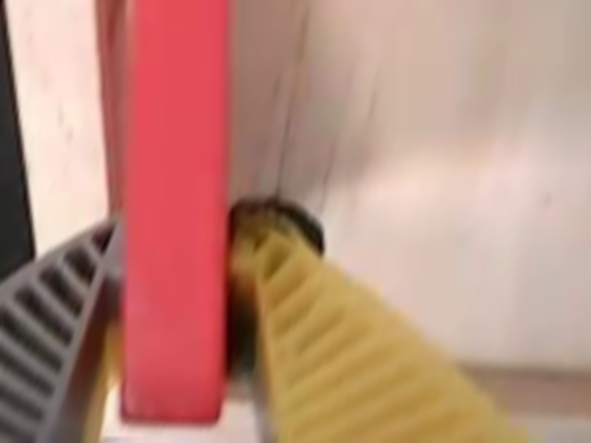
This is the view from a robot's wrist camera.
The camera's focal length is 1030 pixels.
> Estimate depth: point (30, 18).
around 10 cm
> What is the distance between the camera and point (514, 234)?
around 13 cm
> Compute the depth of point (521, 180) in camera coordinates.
around 13 cm
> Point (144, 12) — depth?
around 9 cm
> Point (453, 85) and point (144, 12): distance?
around 4 cm
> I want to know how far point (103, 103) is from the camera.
around 11 cm
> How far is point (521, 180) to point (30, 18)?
around 6 cm
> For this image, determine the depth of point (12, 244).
around 13 cm
